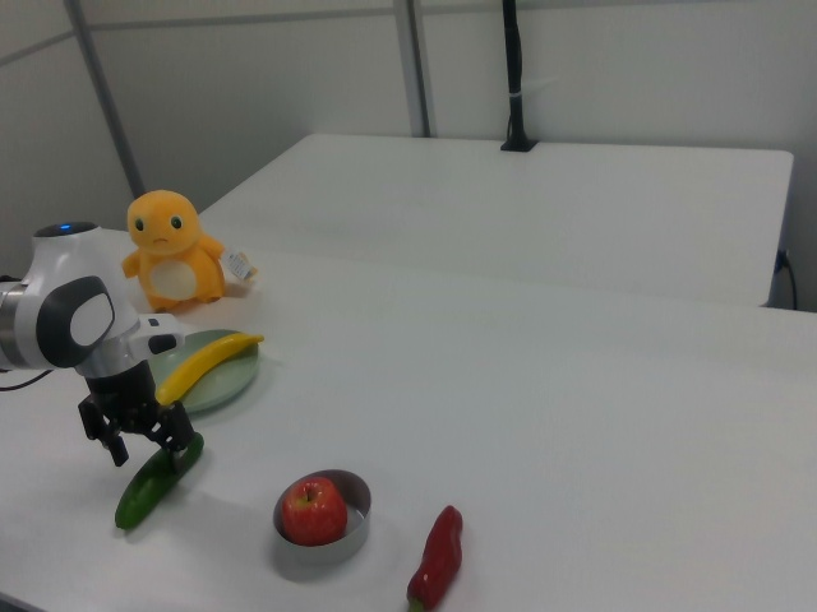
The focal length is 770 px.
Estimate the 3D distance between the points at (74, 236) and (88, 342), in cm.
12.0
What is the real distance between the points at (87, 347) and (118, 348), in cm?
8.7
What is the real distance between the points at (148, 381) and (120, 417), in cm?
6.6
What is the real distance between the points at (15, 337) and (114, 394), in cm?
17.3
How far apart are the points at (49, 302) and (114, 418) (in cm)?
24.0
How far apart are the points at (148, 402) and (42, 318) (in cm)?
21.8
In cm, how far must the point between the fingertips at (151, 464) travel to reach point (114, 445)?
5.5
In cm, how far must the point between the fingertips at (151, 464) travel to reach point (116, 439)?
5.7
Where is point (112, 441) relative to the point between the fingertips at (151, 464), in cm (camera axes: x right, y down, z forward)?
-4.9, -3.2, -0.7
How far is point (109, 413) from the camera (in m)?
0.996
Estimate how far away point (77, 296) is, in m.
0.818
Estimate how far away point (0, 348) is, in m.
0.801
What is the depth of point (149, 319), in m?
0.967
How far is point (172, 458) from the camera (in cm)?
100.2
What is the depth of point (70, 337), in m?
0.806
